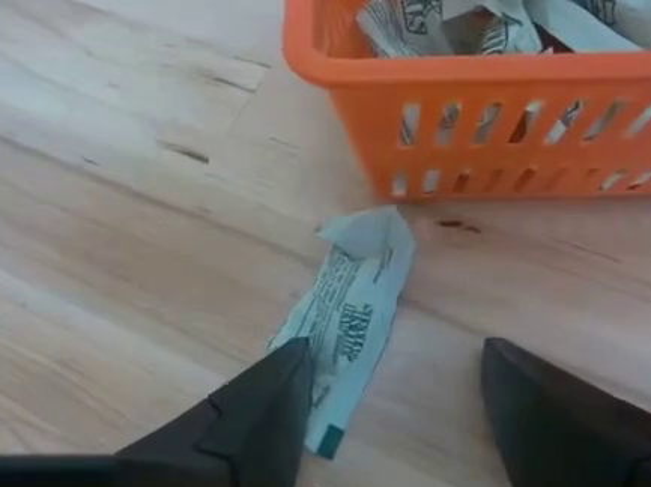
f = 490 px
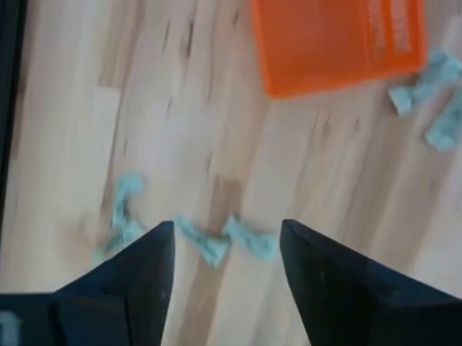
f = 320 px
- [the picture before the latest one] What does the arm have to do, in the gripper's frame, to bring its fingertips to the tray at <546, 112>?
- 0.9 in to the right, 2.1 in up, 0.3 in back
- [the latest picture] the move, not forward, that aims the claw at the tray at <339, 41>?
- 4.2 in to the right, 2.9 in up
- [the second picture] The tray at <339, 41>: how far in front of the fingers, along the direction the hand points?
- 7.7 in
